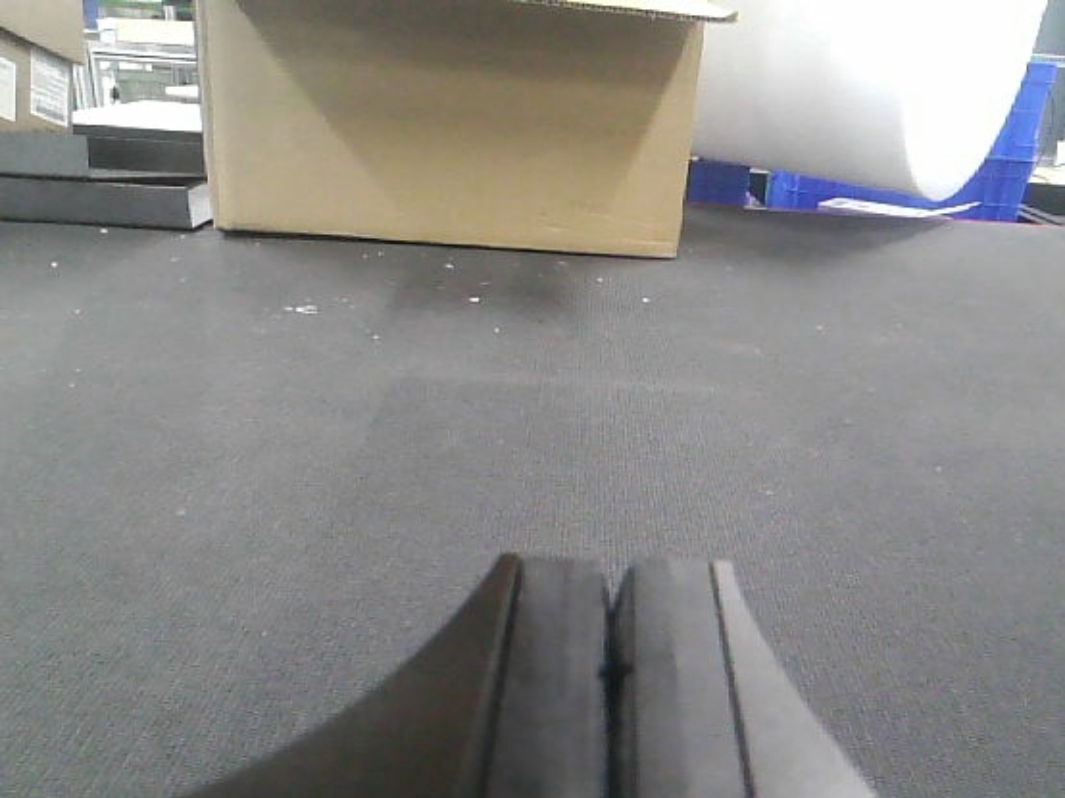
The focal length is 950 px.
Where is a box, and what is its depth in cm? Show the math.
Position in the image: (489, 124)
Opposite edges: (206, 128), (691, 128)
Span in the image = 691 - 206 = 485 px
Real span ≈ 43.6 cm
Distance = focal length * real span / span in the image = 950 * 43.6 / 485 = 85.4 cm
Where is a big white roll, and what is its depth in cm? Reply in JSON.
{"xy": [891, 95], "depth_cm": 98.8}
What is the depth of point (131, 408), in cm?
51.3
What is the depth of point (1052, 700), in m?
0.339
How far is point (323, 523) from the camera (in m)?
0.414
